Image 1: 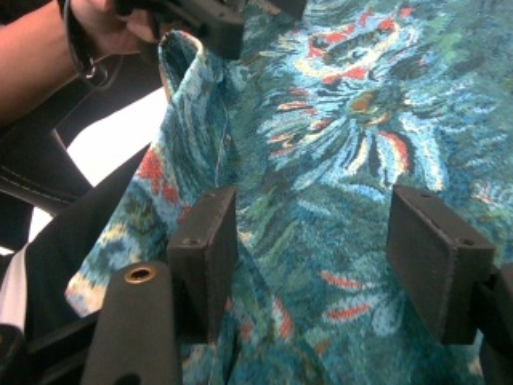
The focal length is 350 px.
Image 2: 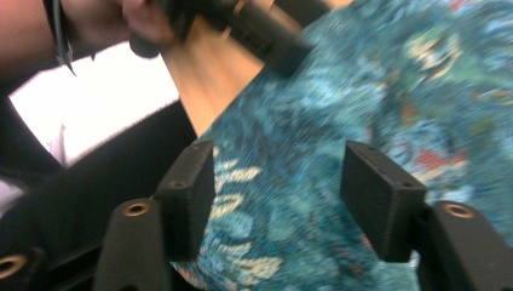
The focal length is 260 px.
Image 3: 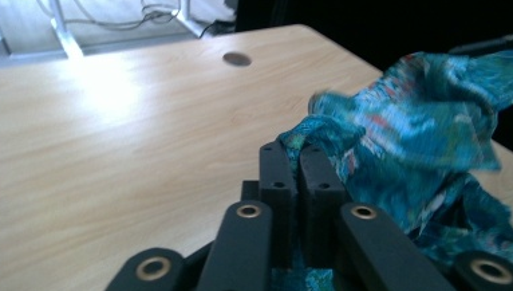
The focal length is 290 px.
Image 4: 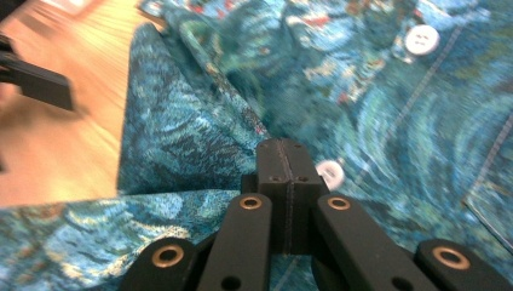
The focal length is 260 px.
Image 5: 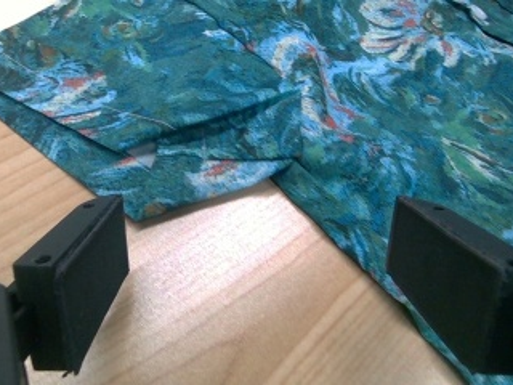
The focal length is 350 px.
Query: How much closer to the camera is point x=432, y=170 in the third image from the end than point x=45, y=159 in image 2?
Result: 179 mm.
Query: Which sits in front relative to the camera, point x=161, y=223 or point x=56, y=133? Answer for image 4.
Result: Point x=161, y=223.
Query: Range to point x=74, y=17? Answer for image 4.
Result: Roughly 295 mm.
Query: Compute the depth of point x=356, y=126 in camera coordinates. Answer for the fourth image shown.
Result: Roughly 110 mm.
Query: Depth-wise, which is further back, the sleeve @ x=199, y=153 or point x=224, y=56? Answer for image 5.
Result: Point x=224, y=56.
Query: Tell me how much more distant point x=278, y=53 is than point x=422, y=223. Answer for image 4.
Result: Roughly 57 mm.
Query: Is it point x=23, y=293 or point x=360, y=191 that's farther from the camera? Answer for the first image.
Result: Point x=23, y=293.
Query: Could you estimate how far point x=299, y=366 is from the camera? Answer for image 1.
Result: Roughly 113 mm.
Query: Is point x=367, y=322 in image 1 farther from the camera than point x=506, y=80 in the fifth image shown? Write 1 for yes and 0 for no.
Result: 0
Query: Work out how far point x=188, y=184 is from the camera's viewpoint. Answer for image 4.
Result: Roughly 116 mm.
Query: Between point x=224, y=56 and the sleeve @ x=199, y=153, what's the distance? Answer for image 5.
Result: Roughly 63 mm.
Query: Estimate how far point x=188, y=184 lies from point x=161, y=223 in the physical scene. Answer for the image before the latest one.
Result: Roughly 20 mm.
